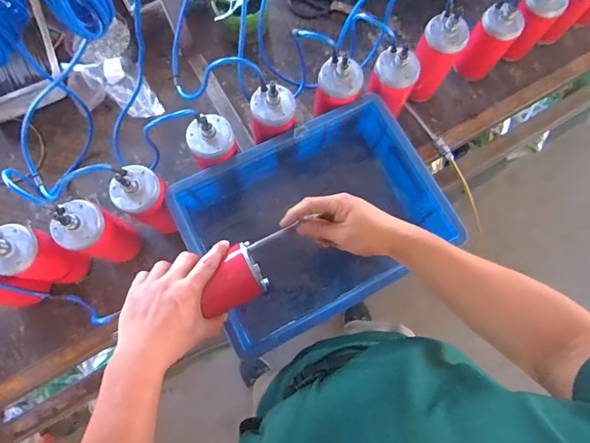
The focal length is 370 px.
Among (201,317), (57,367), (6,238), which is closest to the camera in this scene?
(201,317)

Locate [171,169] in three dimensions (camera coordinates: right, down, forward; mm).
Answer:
(-247, -105, 741)

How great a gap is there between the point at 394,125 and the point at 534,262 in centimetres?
152.5

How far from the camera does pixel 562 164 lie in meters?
1.516

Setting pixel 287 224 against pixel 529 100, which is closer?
pixel 287 224

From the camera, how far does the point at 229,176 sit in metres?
0.628

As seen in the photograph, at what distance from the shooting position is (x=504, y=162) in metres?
1.506

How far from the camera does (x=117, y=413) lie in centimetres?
36.2

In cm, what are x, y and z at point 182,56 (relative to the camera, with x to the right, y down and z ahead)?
(-24.0, -35.3, 78.9)

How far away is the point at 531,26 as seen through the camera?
2.505ft

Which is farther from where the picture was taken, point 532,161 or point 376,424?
point 532,161

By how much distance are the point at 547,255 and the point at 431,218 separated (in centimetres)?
145.6

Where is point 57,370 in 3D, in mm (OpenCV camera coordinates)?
(-428, 268, 665)

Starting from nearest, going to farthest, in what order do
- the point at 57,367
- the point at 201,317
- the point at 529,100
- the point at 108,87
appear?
1. the point at 201,317
2. the point at 57,367
3. the point at 108,87
4. the point at 529,100

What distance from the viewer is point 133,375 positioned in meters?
0.385

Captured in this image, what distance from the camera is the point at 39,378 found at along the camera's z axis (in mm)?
666

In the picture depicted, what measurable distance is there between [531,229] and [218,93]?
60.21 inches

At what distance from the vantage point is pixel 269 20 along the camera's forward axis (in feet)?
2.693

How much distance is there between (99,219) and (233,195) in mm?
208

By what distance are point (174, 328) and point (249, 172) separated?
30.4 cm

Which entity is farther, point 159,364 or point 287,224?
point 287,224

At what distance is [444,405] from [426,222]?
0.405 metres

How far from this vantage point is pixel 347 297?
559 mm
